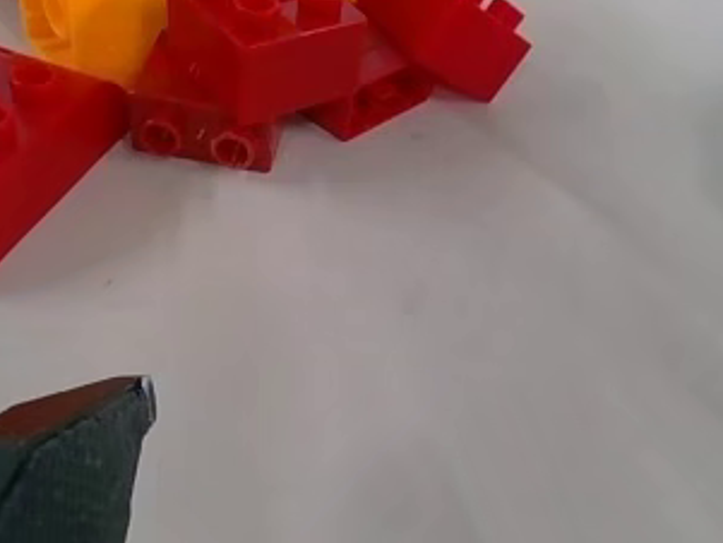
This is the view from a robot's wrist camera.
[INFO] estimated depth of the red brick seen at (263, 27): 7.4 in
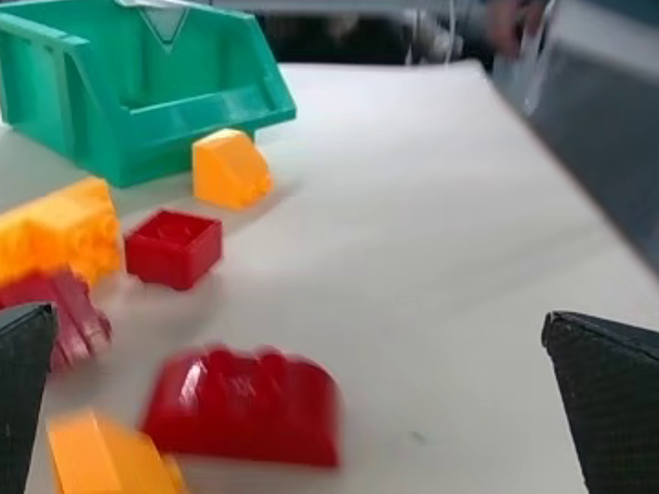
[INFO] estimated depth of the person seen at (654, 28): 35.9 in
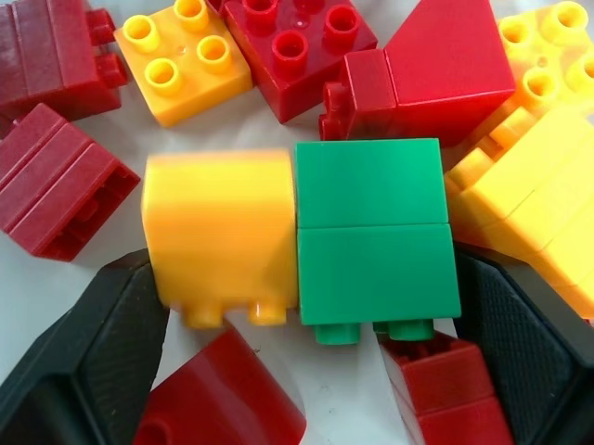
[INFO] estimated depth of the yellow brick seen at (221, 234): 3.1 in
